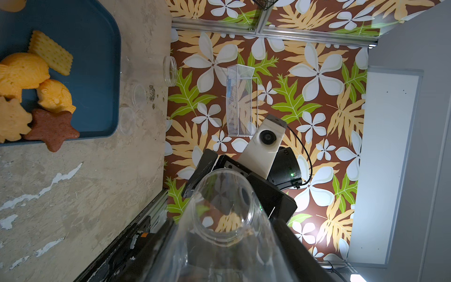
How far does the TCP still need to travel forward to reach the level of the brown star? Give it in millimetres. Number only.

125

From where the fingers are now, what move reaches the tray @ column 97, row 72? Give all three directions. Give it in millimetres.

235 left, then 59 up, then 251 forward

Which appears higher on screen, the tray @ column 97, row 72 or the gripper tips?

the tray @ column 97, row 72

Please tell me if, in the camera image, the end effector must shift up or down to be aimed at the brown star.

up

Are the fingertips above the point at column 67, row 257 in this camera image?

yes

